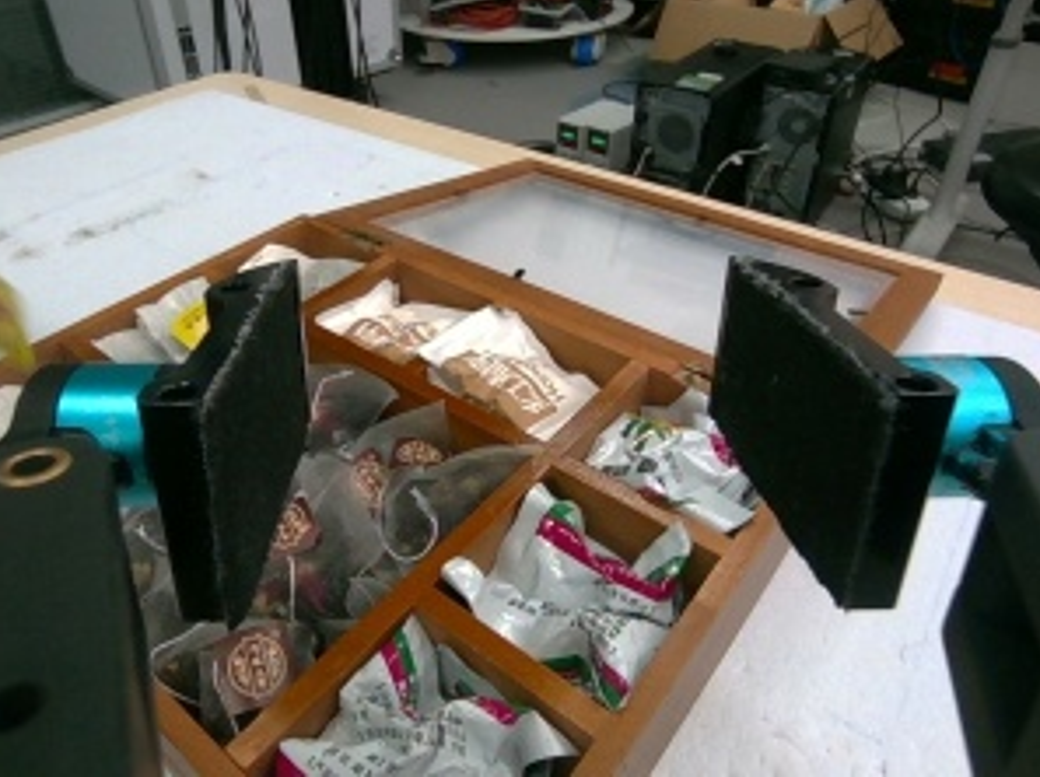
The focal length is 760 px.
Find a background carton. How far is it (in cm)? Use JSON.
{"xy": [726, 8], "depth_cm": 225.2}
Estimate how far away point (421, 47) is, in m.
2.730
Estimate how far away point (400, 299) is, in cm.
34.4
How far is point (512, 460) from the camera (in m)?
0.231
